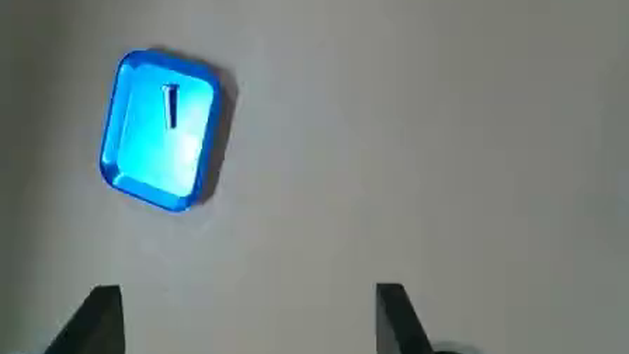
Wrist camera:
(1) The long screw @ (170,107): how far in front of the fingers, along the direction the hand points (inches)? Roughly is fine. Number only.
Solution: 10
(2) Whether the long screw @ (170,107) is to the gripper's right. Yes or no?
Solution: No
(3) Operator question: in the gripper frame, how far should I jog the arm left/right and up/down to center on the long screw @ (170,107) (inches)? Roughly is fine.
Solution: 3 left and 1 up
